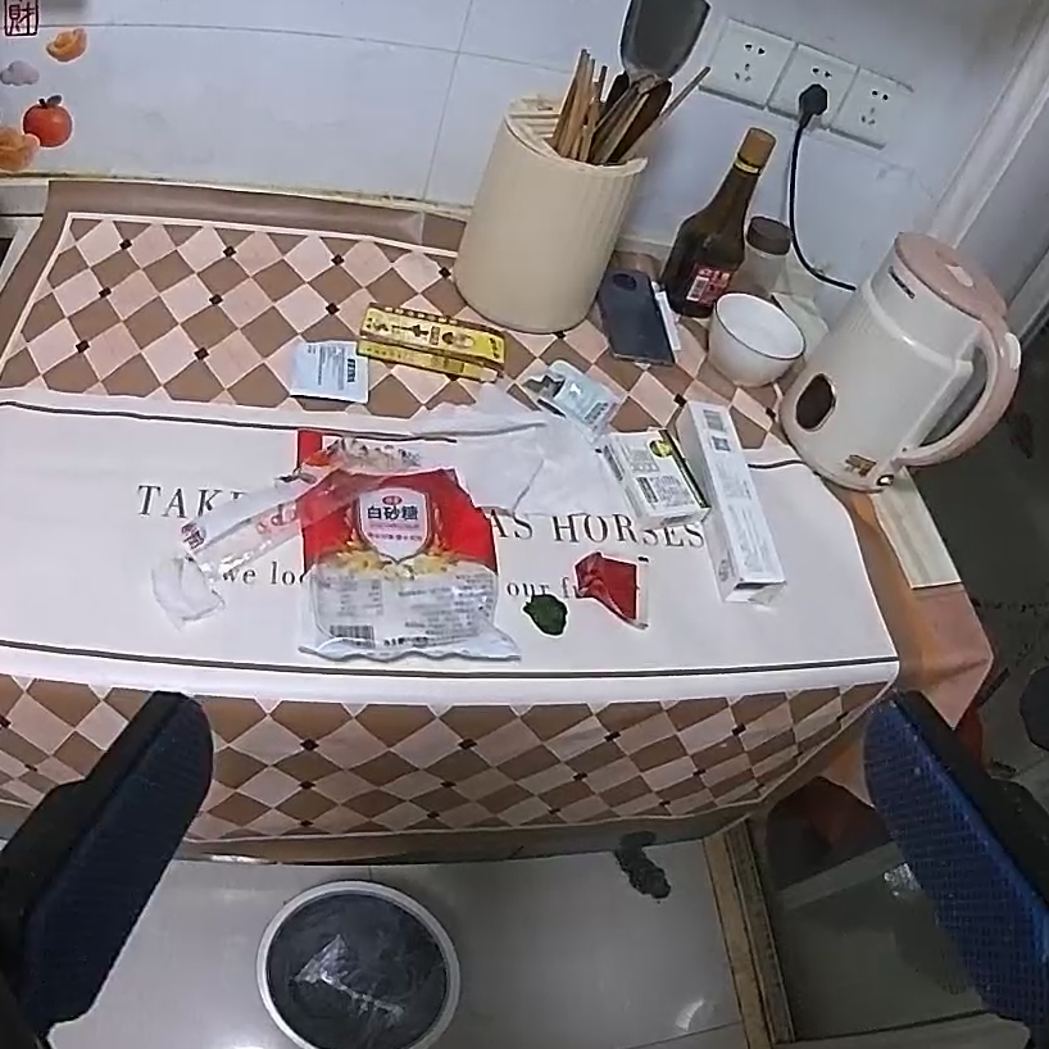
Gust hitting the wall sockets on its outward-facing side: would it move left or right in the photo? left
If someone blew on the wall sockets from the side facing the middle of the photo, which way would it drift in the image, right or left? right
